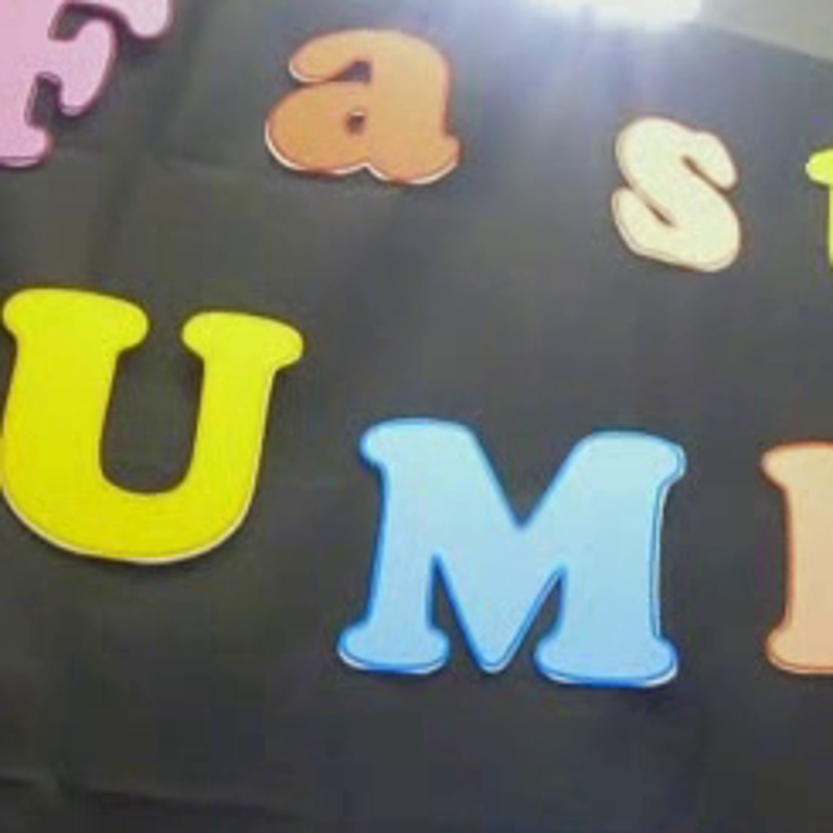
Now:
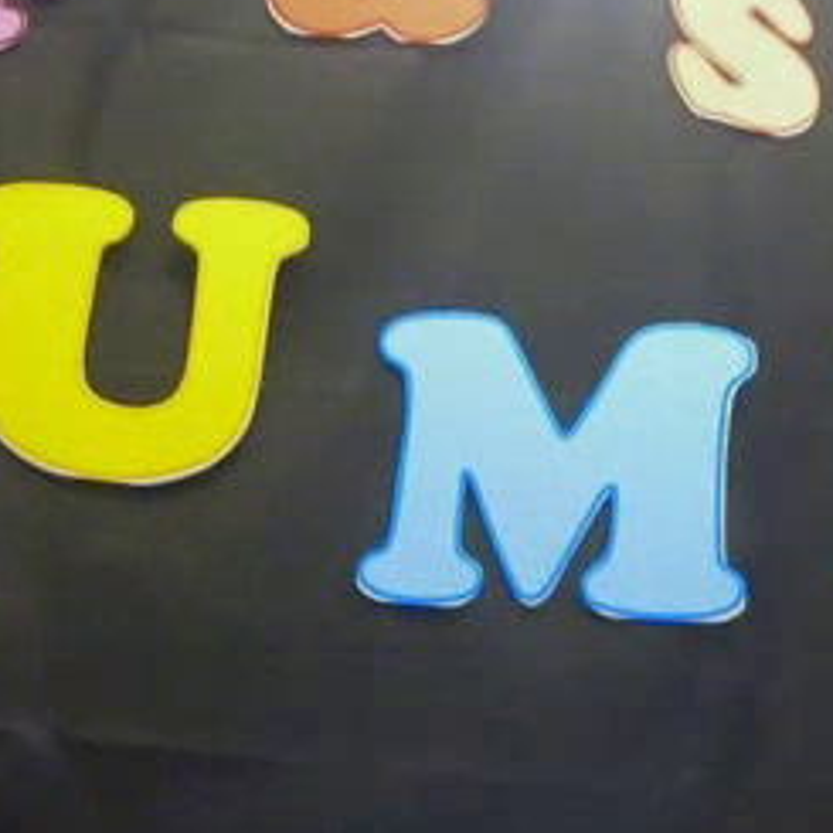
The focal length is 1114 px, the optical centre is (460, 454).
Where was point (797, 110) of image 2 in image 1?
[721, 248]
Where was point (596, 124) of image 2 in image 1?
[549, 257]
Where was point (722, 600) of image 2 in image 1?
[656, 667]
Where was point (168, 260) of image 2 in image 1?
[177, 365]
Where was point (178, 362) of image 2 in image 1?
[184, 456]
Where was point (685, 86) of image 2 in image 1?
[625, 226]
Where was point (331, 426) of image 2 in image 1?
[318, 517]
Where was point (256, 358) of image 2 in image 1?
[253, 455]
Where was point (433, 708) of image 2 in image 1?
[405, 762]
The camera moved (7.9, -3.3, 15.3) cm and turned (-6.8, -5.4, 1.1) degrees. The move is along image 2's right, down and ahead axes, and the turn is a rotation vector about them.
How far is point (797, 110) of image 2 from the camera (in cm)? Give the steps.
In image 1: (721, 248)
Lens distortion: too large to triangulate
Estimated depth: about 105.9 cm
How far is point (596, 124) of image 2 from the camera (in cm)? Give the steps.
In image 1: (549, 257)
Lens distortion: too large to triangulate
Estimated depth: about 104.5 cm
